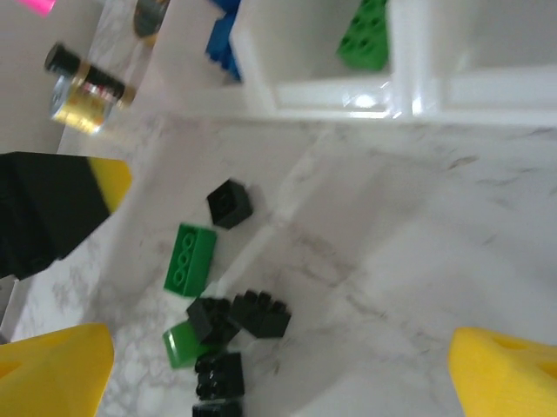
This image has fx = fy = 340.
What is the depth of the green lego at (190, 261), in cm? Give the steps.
True span ~ 6.3 cm
Opposite edges: (182, 295), (200, 227)
Apparent span = sqrt((200 - 182)**2 + (295 - 227)**2) = 70 px
Depth = focal length * true span / apparent span = 340 * 6.3 / 70 = 30.6 cm
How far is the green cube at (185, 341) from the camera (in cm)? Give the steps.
True span ~ 3.2 cm
Opposite edges: (176, 326), (196, 358)
Apparent span = sqrt((196 - 176)**2 + (358 - 326)**2) = 38 px
Depth = focal length * true span / apparent span = 340 * 3.2 / 38 = 28.6 cm
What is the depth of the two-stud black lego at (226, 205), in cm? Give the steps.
True span ~ 3.6 cm
Opposite edges: (211, 216), (246, 193)
Apparent span = sqrt((246 - 211)**2 + (216 - 193)**2) = 42 px
Depth = focal length * true span / apparent span = 340 * 3.6 / 42 = 29.1 cm
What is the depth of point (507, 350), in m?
0.075
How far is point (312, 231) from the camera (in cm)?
25.9
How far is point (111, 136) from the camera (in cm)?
50.9
